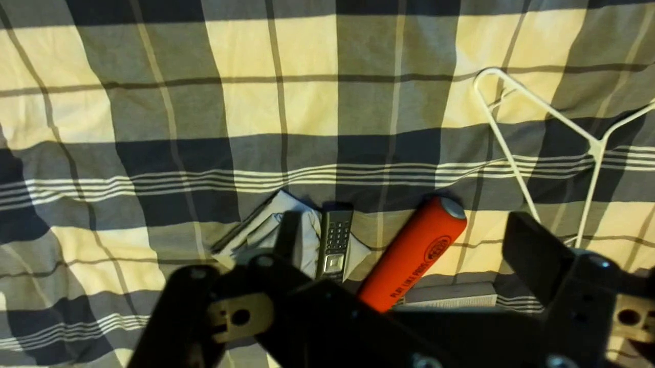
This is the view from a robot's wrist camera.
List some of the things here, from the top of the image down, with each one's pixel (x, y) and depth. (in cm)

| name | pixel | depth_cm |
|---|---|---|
| black remote control | [336, 220] | 60.4 |
| red cylindrical bottle | [433, 227] | 57.8 |
| gray folded cloth | [260, 232] | 59.2 |

